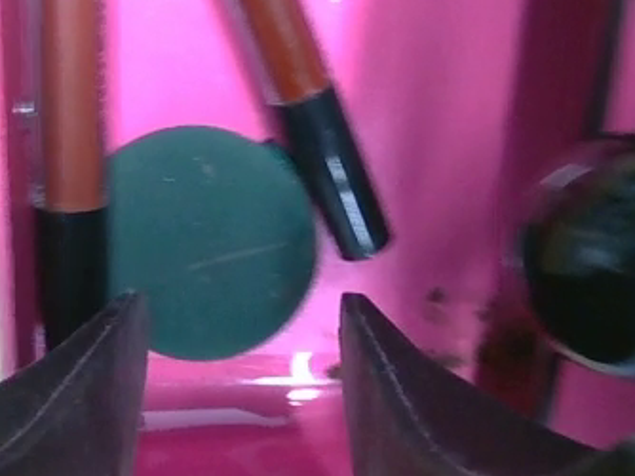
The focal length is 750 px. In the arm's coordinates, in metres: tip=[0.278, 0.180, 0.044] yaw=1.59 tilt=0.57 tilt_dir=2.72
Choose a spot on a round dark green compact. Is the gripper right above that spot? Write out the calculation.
Round dark green compact: pixel (213, 235)
Where the gripper would land: (228, 285)
Offset right in the image ≈ -0.003 m
Offset up in the image ≈ 0.011 m
Image right, in the arm's axes = (cos(yaw), sin(yaw)) = (cos(1.59), sin(1.59)) = (-0.019, 1.000)
Image up, in the arm's axes = (-sin(yaw), cos(yaw)) = (-1.000, -0.019)
Move = offset right × image right + offset up × image up = -0.003 × (-0.019, 1.000) + 0.011 × (-1.000, -0.019) = (-0.011, -0.003) m
Goal = tip + move = (0.278, 0.180) + (-0.011, -0.003) = (0.267, 0.177) m
Distance to move = √((-0.011)² + (-0.003)²) = 0.011 m
Lined up (within 0.02 m)? 0.011 < 0.02, so yes
